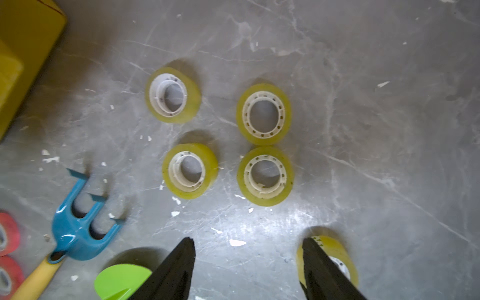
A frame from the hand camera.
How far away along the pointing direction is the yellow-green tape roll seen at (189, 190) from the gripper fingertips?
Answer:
2.5 inches
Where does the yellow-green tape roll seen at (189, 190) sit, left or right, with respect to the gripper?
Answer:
Left
